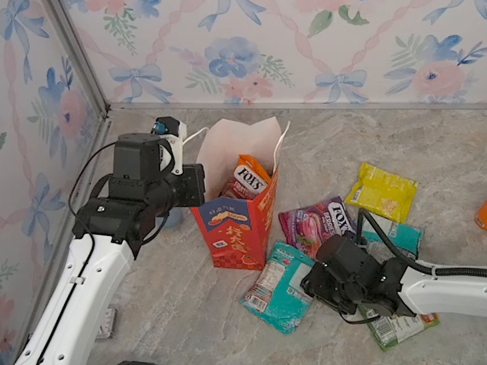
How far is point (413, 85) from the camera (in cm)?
122.3
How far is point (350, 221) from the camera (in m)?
0.978
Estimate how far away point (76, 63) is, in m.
1.102
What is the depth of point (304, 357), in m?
0.814
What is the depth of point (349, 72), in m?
1.184
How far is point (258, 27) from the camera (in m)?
1.076
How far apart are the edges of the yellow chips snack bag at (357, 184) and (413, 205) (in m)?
0.139
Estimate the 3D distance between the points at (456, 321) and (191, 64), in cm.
88.1
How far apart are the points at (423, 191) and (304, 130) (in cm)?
35.0
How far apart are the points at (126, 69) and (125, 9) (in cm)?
19.3
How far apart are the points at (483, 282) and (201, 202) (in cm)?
41.7
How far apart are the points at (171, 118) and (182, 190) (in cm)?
11.8
